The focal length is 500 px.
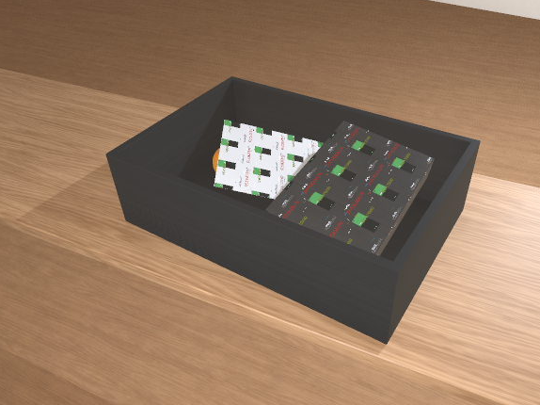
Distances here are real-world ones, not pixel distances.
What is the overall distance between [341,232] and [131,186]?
42.7 centimetres

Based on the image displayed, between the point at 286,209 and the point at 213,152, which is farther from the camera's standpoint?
the point at 213,152

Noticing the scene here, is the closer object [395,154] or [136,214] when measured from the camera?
[395,154]

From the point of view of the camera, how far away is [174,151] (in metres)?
1.117

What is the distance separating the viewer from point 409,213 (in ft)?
3.441

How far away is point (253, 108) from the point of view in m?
1.225

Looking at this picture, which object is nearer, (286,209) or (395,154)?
(286,209)

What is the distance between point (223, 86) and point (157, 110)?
353 millimetres

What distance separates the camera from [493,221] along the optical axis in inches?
40.14

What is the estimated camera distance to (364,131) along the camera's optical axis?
100.6 centimetres

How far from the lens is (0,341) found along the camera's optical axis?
64.17 inches

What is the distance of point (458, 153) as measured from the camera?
97.4 centimetres

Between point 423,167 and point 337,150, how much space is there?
0.547 feet

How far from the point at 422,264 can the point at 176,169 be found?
58.7cm

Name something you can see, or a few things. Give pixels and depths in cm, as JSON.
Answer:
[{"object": "box", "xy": [355, 187], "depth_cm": 89.7}]

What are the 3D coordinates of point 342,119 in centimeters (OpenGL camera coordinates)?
(15.9, 18.2, -108.9)

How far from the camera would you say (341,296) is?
2.624 feet

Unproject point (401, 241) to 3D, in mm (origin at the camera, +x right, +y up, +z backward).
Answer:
(260, -77, -983)
